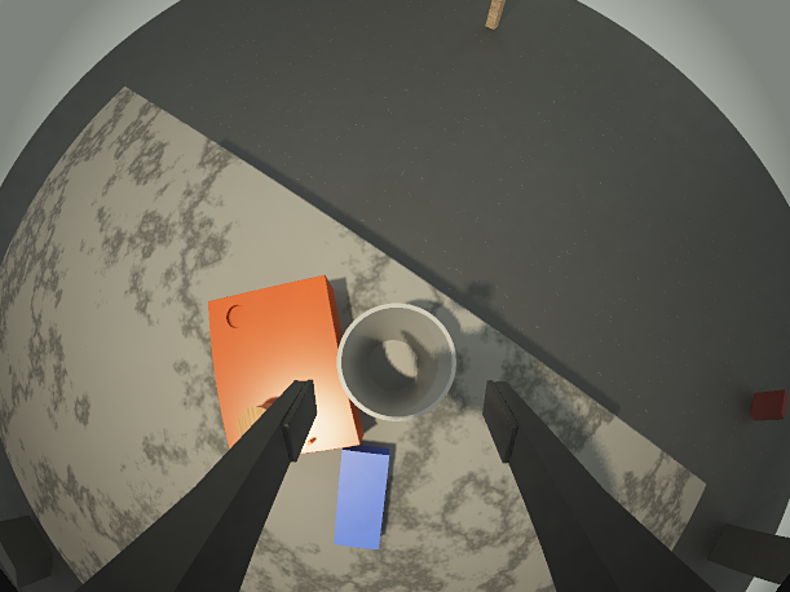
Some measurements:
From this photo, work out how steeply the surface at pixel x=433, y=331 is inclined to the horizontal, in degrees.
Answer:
83°
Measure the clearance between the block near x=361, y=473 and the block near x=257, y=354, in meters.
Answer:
0.006 m
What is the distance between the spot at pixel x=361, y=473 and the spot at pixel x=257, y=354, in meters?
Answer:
0.144 m
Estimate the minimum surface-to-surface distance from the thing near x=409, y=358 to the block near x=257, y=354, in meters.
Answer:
0.011 m
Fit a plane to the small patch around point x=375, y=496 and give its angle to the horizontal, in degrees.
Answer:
0°
